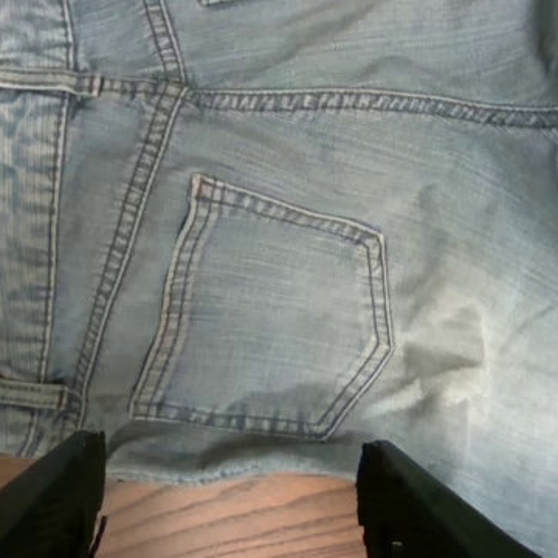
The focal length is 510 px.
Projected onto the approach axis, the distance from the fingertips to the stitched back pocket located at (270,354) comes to 0.161m.
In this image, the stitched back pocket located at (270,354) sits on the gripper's right.
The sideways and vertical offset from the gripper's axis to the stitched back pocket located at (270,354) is 0.019m right and 0.087m down.
